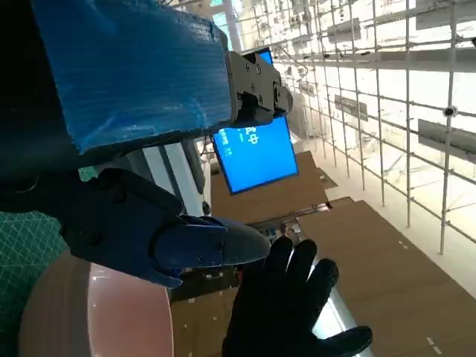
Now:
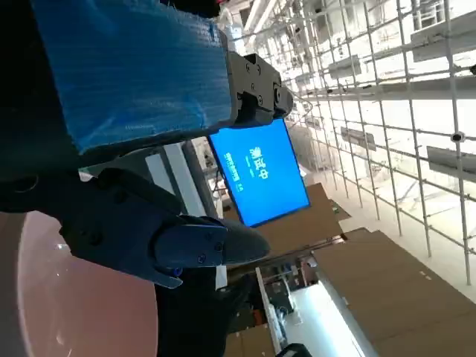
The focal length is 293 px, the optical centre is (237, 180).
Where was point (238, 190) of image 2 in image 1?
[226, 154]
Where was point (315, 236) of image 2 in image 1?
[301, 203]
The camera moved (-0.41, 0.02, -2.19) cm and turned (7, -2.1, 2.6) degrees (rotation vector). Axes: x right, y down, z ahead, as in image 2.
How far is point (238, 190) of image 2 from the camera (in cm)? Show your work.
In image 1: (226, 154)
Lens distortion: small
With the camera's turn undone = (226, 154) rotated by (-7, 2.1, -2.6) degrees = (236, 190)
Shift in x = 236 − 238 = -2 px, too small to triangulate
Estimated depth ≈ 135.6 cm
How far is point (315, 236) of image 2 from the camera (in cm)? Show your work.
In image 1: (301, 203)
Lens distortion: small
With the camera's turn undone = (301, 203) rotated by (-7, 2.1, -2.6) degrees = (315, 237)
Shift in y = 237 − 236 = 1 px, too small to triangulate
Estimated depth ≈ 384.1 cm
